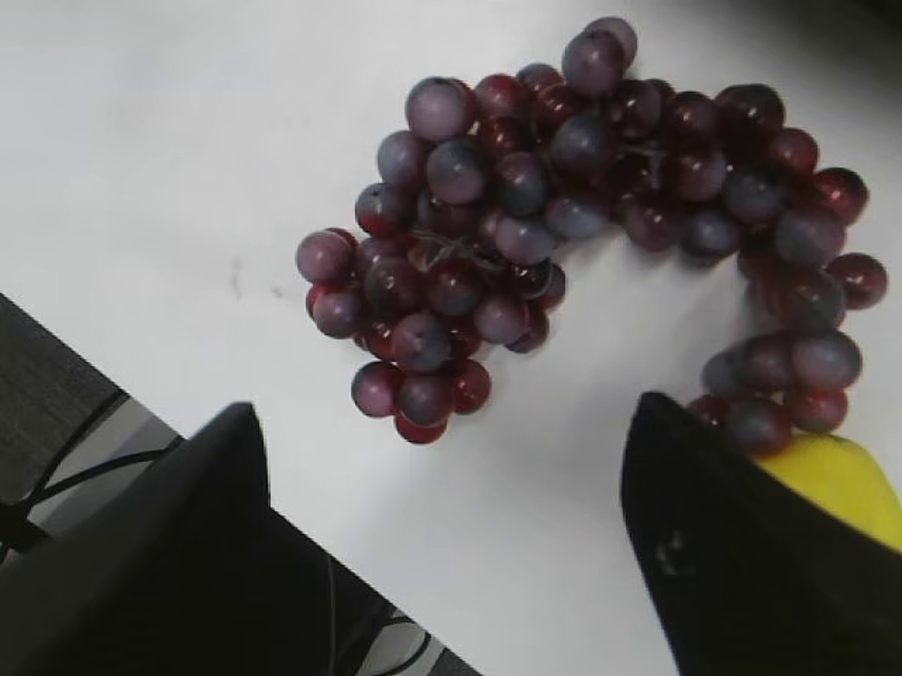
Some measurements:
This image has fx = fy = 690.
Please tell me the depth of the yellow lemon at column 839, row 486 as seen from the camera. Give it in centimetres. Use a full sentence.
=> Judging by eye, the yellow lemon at column 839, row 486 is 18.9 cm from the camera.
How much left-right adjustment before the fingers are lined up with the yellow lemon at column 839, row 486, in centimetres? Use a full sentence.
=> The left-right offset of the yellow lemon at column 839, row 486 with respect to the end effector is 10.7 cm to the right.
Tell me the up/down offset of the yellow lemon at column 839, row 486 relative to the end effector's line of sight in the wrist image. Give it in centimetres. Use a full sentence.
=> The gripper-frame vertical offset from the gripper line to the yellow lemon at column 839, row 486 comes out to 4.8 cm down.
